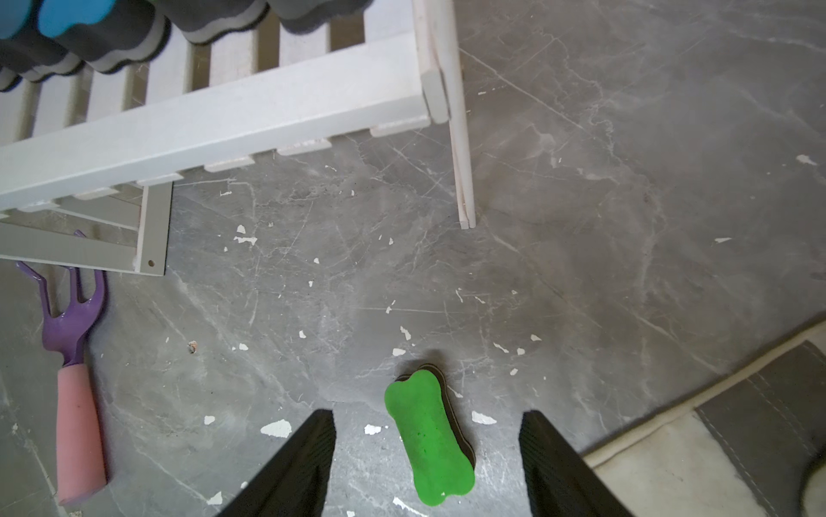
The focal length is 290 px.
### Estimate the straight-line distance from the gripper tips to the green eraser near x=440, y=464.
10.7 cm.

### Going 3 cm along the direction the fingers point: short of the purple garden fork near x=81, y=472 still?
Yep.

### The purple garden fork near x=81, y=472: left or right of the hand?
Left.

